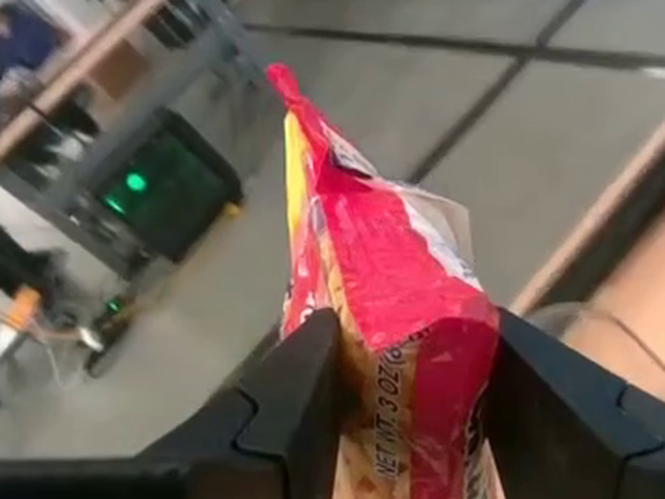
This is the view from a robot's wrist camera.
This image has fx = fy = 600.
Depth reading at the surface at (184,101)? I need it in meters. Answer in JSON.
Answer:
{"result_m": 3.32}
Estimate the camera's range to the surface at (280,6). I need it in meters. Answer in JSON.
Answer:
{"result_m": 4.44}
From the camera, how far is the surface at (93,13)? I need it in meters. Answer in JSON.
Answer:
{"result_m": 3.02}
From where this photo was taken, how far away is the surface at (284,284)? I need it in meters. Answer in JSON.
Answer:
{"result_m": 2.25}
